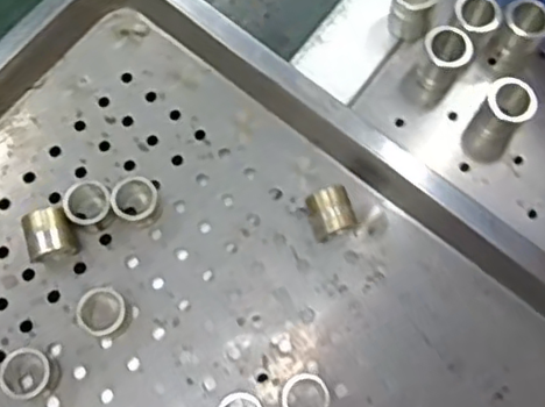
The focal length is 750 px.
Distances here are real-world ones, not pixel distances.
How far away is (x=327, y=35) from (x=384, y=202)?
98 millimetres

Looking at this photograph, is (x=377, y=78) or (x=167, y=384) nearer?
(x=167, y=384)

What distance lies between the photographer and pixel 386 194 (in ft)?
1.18

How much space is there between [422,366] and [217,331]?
94 millimetres

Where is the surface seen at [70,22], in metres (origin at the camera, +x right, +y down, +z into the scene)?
(-0.100, -0.090, 0.371)

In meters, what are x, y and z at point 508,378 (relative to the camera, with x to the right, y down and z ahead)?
(0.108, 0.079, 0.344)

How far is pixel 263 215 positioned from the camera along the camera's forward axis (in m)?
0.36

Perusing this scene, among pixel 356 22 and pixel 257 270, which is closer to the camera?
pixel 257 270

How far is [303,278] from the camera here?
353mm

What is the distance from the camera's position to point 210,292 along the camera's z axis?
13.89 inches

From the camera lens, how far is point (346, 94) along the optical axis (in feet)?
1.23

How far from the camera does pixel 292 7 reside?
39.9 cm

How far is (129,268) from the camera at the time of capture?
35.4 centimetres

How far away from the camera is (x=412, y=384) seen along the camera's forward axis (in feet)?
1.13

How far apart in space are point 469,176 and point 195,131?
138 mm

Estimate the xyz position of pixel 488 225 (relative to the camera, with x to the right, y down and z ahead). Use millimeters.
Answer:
(100, 10, 342)

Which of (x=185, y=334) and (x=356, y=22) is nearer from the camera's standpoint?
(x=185, y=334)

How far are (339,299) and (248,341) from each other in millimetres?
45

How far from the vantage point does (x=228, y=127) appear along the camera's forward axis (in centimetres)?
36.9

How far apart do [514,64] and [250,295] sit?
182mm

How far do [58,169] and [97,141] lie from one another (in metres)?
0.02
